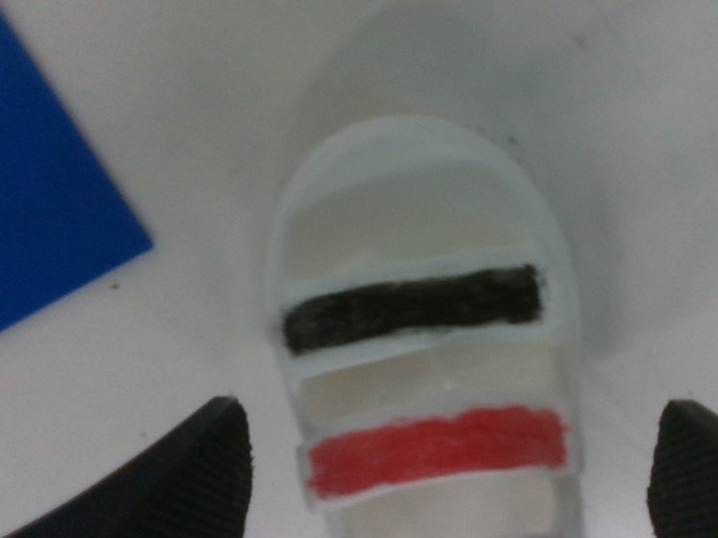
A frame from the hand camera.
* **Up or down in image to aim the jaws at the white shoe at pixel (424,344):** Up
